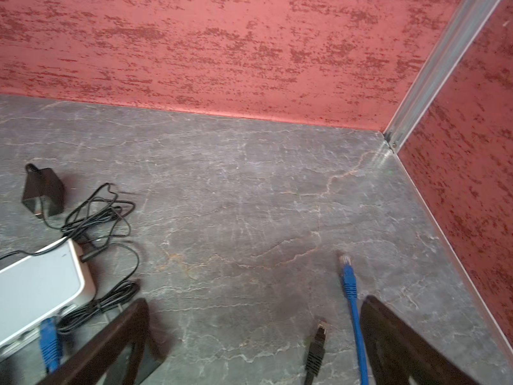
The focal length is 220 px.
Input: Which is closer to the manipulator's fingertips, the loose blue plug at 347,269 or the white switch at 14,293?
Output: the loose blue plug
